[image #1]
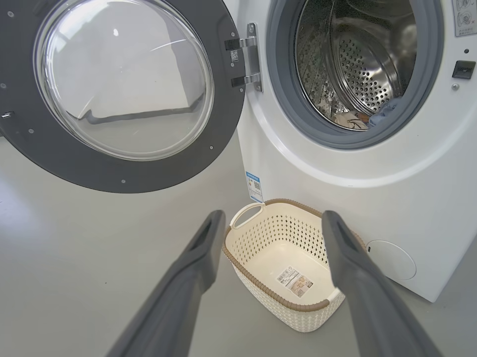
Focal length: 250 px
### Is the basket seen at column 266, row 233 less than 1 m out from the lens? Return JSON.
{"answer": true}

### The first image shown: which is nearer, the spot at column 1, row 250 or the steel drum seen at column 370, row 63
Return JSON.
{"answer": "steel drum seen at column 370, row 63"}

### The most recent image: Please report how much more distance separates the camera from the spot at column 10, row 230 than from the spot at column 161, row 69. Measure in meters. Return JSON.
{"answer_m": 0.500}

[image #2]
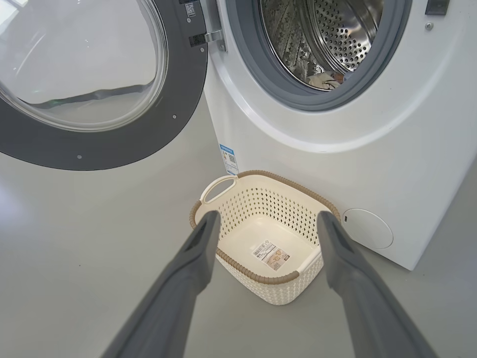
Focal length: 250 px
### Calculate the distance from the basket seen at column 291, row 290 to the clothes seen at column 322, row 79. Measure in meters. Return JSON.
{"answer_m": 0.446}

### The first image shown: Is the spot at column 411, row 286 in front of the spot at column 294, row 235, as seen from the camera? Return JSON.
{"answer": true}

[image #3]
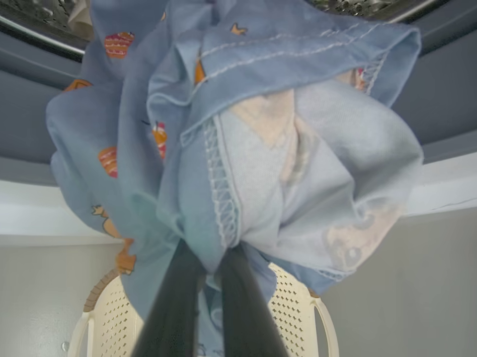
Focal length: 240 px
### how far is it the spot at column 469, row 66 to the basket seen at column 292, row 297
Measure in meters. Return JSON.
{"answer_m": 0.326}

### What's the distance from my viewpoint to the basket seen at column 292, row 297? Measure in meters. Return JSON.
{"answer_m": 0.334}

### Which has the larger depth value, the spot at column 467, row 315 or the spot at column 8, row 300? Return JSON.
{"answer": "spot at column 467, row 315"}

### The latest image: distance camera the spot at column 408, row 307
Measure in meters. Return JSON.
{"answer_m": 0.449}

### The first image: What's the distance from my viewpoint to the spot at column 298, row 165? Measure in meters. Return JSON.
{"answer_m": 0.554}

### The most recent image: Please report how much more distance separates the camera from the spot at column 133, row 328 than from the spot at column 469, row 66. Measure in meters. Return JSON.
{"answer_m": 0.109}

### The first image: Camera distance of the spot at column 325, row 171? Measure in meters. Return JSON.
{"answer_m": 0.514}

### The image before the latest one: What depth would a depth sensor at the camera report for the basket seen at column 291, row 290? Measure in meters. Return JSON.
{"answer_m": 0.381}

